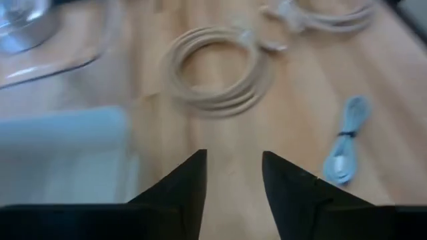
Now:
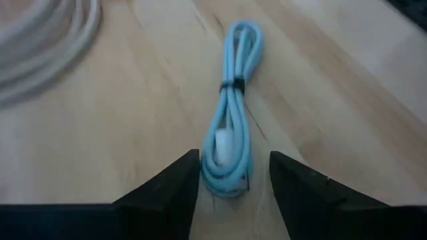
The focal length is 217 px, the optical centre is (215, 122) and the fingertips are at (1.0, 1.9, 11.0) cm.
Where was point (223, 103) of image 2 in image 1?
[340, 144]
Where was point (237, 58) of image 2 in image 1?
[351, 119]
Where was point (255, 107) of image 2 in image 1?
[357, 149]
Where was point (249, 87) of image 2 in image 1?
[355, 137]
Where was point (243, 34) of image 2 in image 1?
[356, 105]
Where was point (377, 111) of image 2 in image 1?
out of view
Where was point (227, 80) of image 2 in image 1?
[344, 131]
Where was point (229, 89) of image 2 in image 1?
[345, 136]
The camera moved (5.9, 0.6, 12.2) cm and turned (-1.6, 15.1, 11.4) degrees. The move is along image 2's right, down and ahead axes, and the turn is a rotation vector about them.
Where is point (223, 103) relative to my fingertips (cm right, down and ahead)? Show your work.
Match in image 1: (340, 144)
Lens distortion: small
With the camera's turn undone = (340, 144) rotated by (1.6, -15.1, -11.4) degrees = (274, 119)
Parallax in x = 274 − 223 = 51 px
Pixels from centre = 274 − 215 = 59 px
Depth = (focal length × move right − pixels from centre × move ahead) / parallax = (217 × 5.9 − 59 × 12.2) / 51 = (1280.3 − 719.8) / 51 = 560.5 / 51 = 11.0 cm
Right of the camera = (x − centre x) × depth / focal length = (223 − 215) × 11.0 / 217 = 0.4 cm
Down from the camera = (y − centre y) × depth / focal length = (103 − 122) × 11.0 / 217 = -1.0 cm
From the fingertips = (right, down, depth) − fingertips = (0.4, -1.0, 11.0) − (1.0, 1.9, 11.0) = (-0.6, -2.9, 0.0) cm
Between the fingers? no
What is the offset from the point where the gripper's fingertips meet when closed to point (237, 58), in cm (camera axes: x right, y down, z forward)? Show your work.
Match in image 1: (351, 119)
Lens distortion: small
With the camera's turn undone = (351, 119) rotated by (1.6, -15.1, -11.4) degrees = (278, 95)
Parallax in x = 278 − 237 = 41 px
Pixels from centre = 278 − 215 = 63 px
Depth = (focal length × move right − pixels from centre × move ahead) / parallax = (217 × 5.9 − 63 × 12.2) / 41 = (1280.3 − 768.6) / 41 = 511.7 / 41 = 12.5 cm
Right of the camera = (x − centre x) × depth / focal length = (237 − 215) × 12.5 / 217 = 1.3 cm
Down from the camera = (y − centre y) × depth / focal length = (58 − 122) × 12.5 / 217 = -3.7 cm
From the fingertips = (right, down, depth) − fingertips = (1.3, -3.7, 12.5) − (1.0, 1.9, 11.0) = (0.3, -5.6, 1.5) cm
Between the fingers? no
